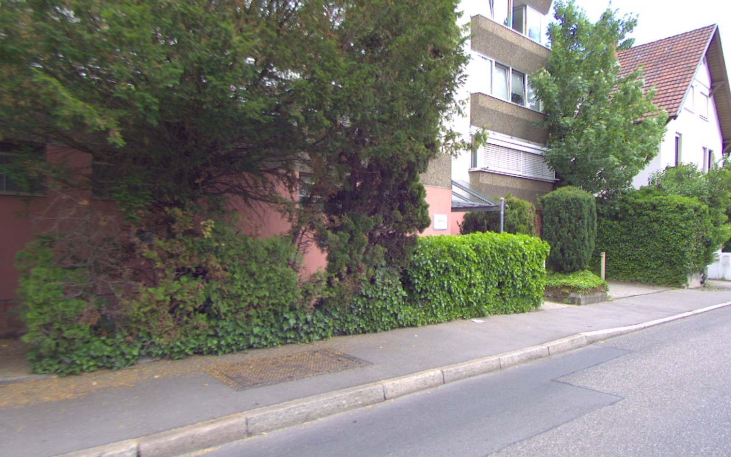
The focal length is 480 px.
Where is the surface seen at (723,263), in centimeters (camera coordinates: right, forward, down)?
(1571, 2085, 146)

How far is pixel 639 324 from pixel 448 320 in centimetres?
381

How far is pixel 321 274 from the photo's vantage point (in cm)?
660

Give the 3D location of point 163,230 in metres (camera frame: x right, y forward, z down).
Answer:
(-2.24, 5.37, 0.02)

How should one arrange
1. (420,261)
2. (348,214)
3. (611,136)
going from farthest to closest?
(611,136)
(420,261)
(348,214)

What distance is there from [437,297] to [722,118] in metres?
29.5

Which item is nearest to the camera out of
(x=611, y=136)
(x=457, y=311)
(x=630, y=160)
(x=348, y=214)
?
(x=348, y=214)

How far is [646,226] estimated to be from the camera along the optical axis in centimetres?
1743

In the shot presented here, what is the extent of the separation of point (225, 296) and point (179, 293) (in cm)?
62

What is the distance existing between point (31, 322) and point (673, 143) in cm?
2683

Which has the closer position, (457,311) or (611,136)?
(457,311)

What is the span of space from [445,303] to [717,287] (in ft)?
43.9

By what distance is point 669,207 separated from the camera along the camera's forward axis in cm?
1692

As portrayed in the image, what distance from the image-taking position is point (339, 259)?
6.78 m

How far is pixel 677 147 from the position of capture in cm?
2384

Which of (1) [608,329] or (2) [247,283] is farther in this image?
(1) [608,329]

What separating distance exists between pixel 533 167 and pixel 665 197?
4.69 m

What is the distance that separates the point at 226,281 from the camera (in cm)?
570

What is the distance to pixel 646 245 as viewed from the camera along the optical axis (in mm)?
17370

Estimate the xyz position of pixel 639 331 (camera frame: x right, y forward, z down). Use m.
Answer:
(4.92, 8.53, 1.79)

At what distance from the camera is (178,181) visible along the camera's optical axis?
228 inches

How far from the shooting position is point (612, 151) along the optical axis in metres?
17.7

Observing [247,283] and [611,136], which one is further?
[611,136]
